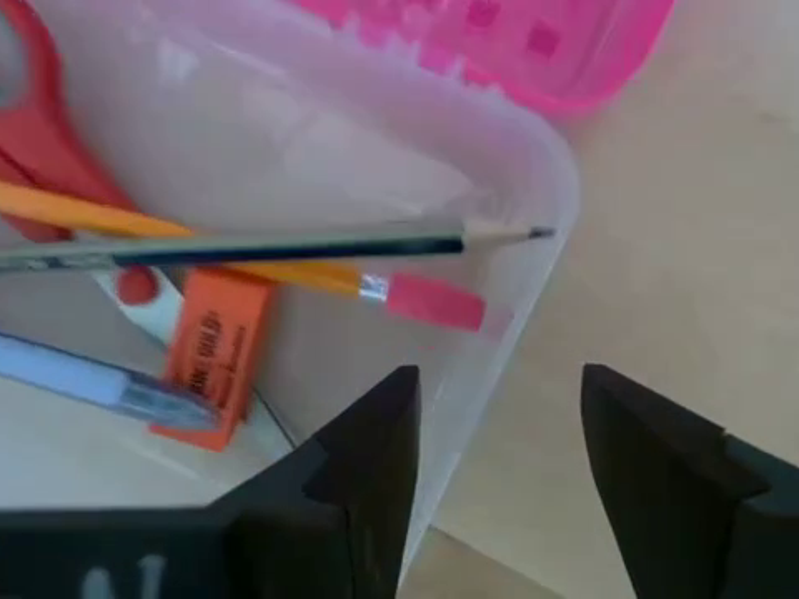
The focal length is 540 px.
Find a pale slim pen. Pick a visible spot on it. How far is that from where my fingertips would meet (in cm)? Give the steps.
Where the fingertips would meet: at (508, 389), depth ≈ 10.9 cm
Pale slim pen: at (54, 375), depth ≈ 12.7 cm
Ahead = object depth − fingertip depth = 12.7 − 10.9 = 1.8 cm
Right of the fingertips ≈ -10.7 cm
Down from the fingertips ≈ 0.0 cm
Distance = √(ahead² + right² + down²) = √(1.8² + (-10.7)² + 0.0²) = 10.9 cm
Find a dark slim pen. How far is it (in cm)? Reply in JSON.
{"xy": [247, 250], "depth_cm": 13.2}
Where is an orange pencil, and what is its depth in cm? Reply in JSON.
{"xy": [180, 235], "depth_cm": 13.2}
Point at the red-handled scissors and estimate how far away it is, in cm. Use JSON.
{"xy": [20, 100], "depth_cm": 13.3}
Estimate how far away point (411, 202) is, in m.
0.141
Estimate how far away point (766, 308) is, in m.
0.140
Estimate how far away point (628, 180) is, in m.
0.138
